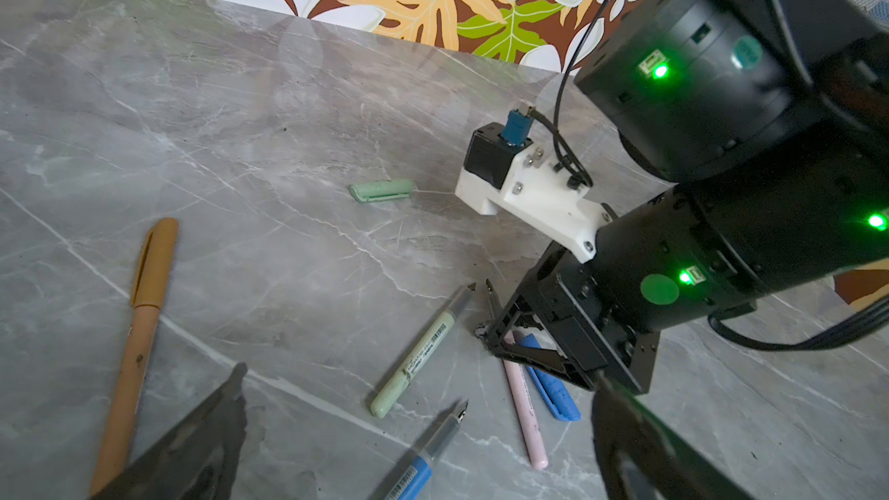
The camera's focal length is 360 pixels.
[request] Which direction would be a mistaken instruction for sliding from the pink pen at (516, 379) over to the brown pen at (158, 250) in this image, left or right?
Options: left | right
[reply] right
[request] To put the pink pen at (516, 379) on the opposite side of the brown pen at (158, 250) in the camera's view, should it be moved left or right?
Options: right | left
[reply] left
